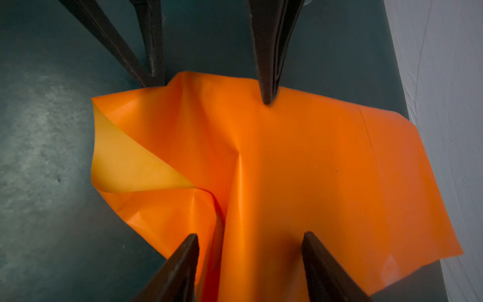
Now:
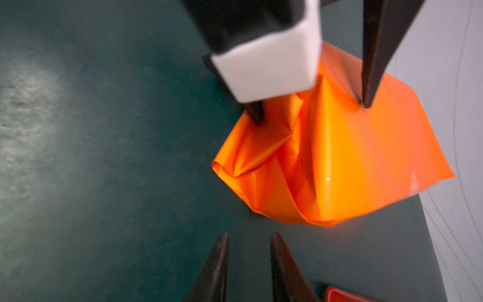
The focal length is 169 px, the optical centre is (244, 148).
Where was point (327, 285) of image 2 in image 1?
out of view
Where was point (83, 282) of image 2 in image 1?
out of view
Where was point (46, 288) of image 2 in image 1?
out of view
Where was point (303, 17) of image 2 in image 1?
moved
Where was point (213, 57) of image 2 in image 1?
moved
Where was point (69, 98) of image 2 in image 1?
out of view
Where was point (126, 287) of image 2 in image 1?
out of view
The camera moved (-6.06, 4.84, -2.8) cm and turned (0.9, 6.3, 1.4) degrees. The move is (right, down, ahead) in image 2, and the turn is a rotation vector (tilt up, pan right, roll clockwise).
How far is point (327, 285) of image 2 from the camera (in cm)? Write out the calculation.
In image 1: out of view, so can't triangulate
Estimated depth ≈ 19.1 cm
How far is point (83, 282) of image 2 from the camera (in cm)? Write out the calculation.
In image 1: out of view, so can't triangulate
Estimated depth ≈ 9.7 cm
